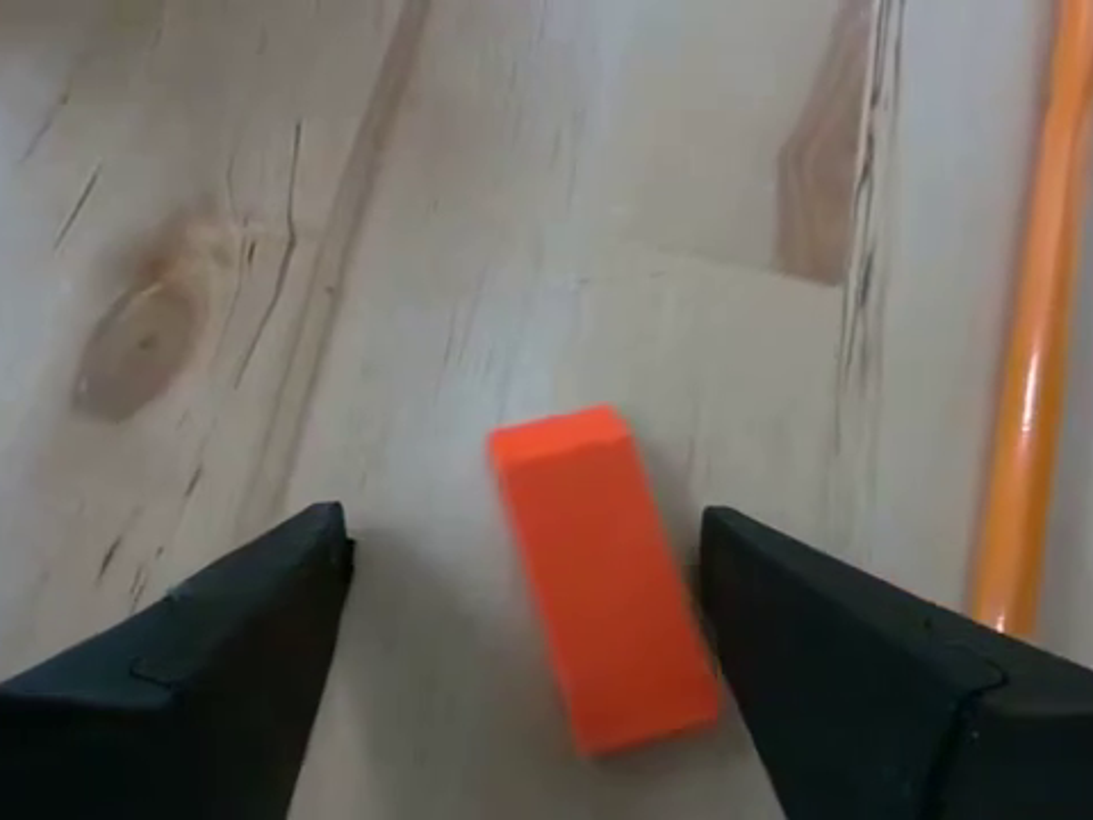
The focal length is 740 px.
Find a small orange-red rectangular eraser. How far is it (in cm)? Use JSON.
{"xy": [602, 577], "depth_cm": 9.3}
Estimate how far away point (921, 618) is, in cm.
7.2
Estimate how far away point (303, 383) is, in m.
0.105
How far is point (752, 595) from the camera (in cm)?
8.9
